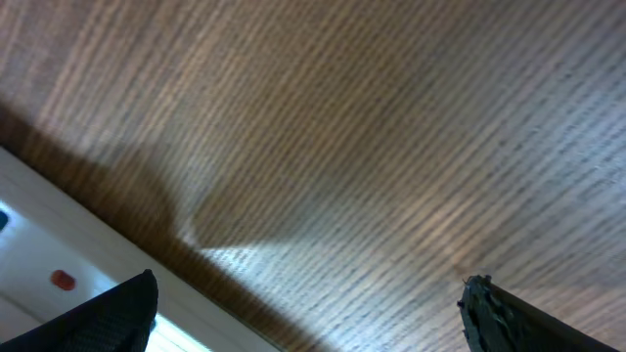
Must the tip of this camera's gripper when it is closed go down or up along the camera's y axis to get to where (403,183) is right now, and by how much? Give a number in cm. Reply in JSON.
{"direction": "up", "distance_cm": 3.2}

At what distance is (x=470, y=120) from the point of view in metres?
0.091

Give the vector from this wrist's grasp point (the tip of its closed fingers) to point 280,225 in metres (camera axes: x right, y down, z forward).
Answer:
(-0.010, -0.018, 0.013)

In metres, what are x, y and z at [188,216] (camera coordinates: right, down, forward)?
(-0.043, 0.015, 0.112)

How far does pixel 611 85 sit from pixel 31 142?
181mm

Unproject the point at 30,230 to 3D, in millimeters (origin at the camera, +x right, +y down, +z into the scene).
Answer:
(-86, 17, 97)

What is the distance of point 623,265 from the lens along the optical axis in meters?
0.097

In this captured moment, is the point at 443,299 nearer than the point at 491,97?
No

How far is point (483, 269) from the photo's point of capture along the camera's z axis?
4.06 inches

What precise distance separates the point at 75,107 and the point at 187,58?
0.146ft

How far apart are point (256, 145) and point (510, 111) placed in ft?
0.246

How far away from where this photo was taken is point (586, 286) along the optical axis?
10.0 centimetres

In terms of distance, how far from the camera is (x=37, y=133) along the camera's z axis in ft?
0.361

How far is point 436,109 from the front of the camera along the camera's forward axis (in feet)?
0.298

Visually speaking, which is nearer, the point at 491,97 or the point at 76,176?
the point at 491,97

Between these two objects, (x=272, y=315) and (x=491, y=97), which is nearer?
(x=491, y=97)

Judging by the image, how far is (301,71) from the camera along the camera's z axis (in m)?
0.093

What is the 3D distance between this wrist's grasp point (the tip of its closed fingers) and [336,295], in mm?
23

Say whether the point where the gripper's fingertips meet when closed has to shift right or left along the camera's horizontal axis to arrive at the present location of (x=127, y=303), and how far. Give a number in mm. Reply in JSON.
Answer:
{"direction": "left", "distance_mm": 46}

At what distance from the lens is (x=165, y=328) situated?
0.337 feet

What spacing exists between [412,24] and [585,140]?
0.192 ft

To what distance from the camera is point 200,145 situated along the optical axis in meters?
0.104

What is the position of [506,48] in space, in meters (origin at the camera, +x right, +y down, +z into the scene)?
(0.053, -0.034, 0.084)
